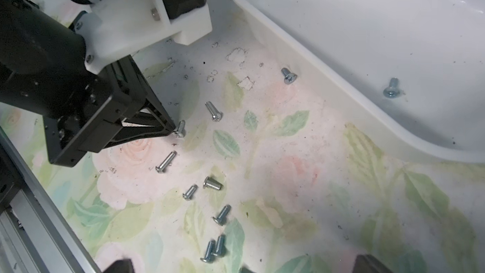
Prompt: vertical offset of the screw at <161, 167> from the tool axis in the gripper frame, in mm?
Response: 49 millimeters down.

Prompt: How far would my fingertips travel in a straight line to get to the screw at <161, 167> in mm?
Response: 164 millimeters.

